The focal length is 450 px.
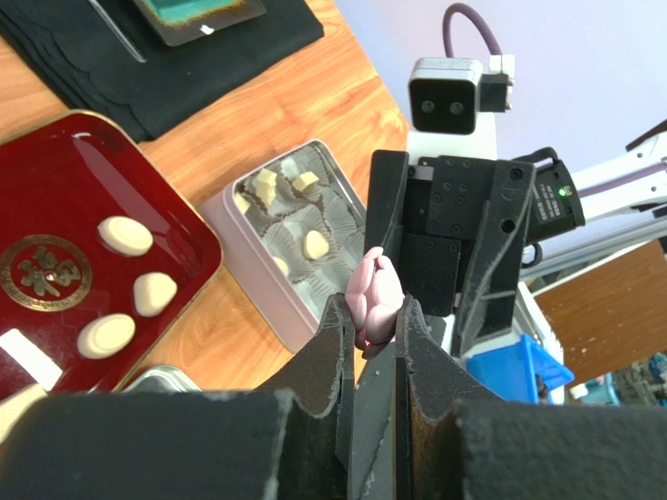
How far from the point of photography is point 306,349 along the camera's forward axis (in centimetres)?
9.9

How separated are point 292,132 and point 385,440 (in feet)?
1.31

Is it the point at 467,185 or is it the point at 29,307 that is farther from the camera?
the point at 29,307

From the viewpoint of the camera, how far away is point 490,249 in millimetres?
231

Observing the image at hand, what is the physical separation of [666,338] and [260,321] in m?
2.75

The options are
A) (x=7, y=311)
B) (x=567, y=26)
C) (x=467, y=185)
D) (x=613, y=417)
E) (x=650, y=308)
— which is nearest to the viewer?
(x=613, y=417)

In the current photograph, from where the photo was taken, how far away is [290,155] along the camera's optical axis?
522mm

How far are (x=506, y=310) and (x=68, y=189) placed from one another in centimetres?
32.8

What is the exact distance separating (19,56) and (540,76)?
0.76 metres

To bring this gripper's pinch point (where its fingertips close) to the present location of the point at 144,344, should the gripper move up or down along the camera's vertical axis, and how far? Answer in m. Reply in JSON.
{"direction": "down", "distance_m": 0.050}

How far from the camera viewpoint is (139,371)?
0.35 metres

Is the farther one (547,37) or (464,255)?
(547,37)

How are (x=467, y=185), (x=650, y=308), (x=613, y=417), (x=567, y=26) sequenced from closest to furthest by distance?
1. (x=613, y=417)
2. (x=467, y=185)
3. (x=567, y=26)
4. (x=650, y=308)

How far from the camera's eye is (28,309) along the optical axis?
0.31m

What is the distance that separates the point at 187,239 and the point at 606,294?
255.4 cm

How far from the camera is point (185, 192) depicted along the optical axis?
44.2 centimetres

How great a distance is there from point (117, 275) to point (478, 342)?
0.28 m

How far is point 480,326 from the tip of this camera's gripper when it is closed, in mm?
113

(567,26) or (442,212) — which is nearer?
(442,212)

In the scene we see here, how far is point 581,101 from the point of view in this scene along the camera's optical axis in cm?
77.9

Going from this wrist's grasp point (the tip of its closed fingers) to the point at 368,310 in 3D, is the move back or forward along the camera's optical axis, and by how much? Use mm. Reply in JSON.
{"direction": "back", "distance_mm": 19}

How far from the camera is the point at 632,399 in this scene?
11.377 feet

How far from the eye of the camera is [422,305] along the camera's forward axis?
0.906 ft

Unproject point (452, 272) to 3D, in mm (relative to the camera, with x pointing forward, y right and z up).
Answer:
(270, 73, -14)

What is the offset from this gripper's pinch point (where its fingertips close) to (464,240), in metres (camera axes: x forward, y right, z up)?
(0.122, 0.066, 0.026)

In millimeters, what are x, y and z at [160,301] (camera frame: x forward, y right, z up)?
(367, -134, -41)

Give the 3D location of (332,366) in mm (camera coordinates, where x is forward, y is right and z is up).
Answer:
(89, 0, -23)
